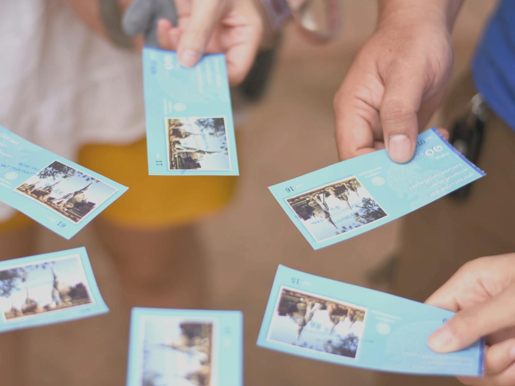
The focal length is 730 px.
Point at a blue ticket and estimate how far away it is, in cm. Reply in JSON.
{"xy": [358, 328], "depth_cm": 46.3}
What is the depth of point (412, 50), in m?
0.570
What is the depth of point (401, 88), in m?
0.548
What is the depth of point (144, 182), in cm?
55.4
